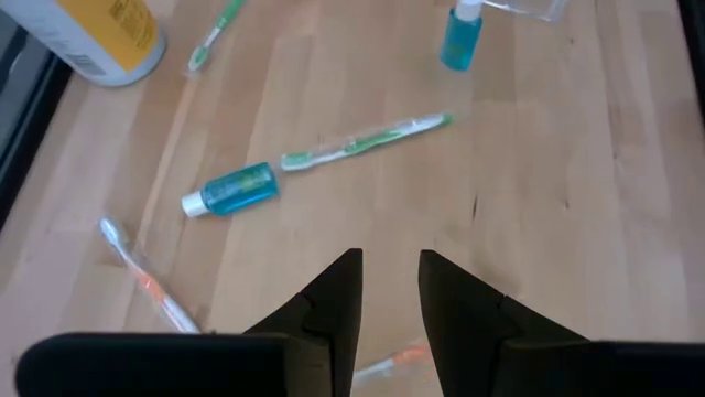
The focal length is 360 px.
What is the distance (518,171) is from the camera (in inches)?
14.10

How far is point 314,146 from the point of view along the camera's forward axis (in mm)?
378

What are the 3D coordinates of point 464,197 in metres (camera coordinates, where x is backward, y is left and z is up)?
(-0.352, -0.107, 0.004)

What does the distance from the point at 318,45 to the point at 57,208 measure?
0.33 m

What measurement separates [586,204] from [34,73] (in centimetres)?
61.4

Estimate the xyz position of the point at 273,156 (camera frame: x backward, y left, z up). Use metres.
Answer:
(-0.377, 0.087, 0.049)

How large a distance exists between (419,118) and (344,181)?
0.345ft

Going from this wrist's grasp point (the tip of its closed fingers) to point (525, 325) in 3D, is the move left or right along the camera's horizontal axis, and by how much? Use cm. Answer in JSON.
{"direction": "right", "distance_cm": 1.9}

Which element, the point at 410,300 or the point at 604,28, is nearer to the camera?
the point at 410,300

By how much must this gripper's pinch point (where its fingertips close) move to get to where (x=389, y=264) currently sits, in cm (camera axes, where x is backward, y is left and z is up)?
(-22.5, -2.1, -3.9)

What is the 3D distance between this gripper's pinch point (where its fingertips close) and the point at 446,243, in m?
0.24

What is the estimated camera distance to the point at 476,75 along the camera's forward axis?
1.305ft

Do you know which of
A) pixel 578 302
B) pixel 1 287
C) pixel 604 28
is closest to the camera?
pixel 578 302

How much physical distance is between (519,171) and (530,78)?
0.12 meters

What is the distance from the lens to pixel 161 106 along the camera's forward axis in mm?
405

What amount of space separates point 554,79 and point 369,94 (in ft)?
0.67

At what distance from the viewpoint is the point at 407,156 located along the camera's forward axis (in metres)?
0.37

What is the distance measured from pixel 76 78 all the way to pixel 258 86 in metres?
0.23

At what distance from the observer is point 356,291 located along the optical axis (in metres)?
0.09

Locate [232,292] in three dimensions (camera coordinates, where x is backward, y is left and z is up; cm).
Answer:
(-33.2, 11.5, -8.5)

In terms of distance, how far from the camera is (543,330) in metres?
0.06

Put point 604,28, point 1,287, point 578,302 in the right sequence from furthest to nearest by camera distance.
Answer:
1. point 604,28
2. point 1,287
3. point 578,302

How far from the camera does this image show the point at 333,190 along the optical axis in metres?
0.36

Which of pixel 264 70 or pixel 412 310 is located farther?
pixel 264 70

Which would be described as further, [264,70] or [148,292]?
[264,70]

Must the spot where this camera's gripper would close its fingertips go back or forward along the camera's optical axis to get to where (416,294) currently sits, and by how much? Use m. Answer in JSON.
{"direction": "forward", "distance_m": 0.214}

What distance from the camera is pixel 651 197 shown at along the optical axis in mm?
343
